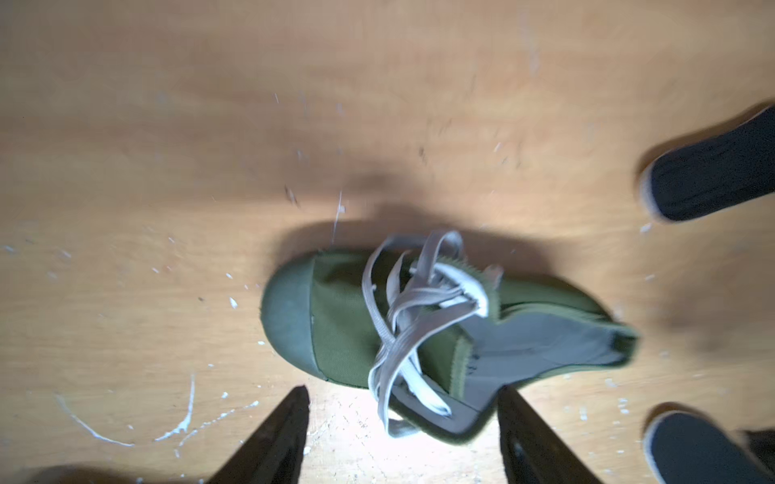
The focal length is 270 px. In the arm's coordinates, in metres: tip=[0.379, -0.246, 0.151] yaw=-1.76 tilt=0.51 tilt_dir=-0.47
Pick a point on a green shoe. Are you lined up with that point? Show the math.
Green shoe: at (348, 323)
Going straight down, the gripper lands at: (379, 340)
Offset right in the image ~ -0.018 m
Offset up in the image ~ 0.002 m
Image right, in the arm's axes = (cos(yaw), sin(yaw)) = (cos(-1.76), sin(-1.76)) = (-0.188, -0.982)
Image up, in the arm's axes = (-sin(yaw), cos(yaw)) = (0.982, -0.188)
Move = offset right * image right + offset up * image up = -0.018 * (-0.188, -0.982) + 0.002 * (0.982, -0.188) = (0.005, 0.017) m
Target = tip + move = (0.379, -0.246) + (0.005, 0.017) = (0.384, -0.229) m
Distance to move = sqrt(0.005**2 + 0.017**2) = 0.018 m
Lined up (within 0.02 m)? 0.018 < 0.02, so yes
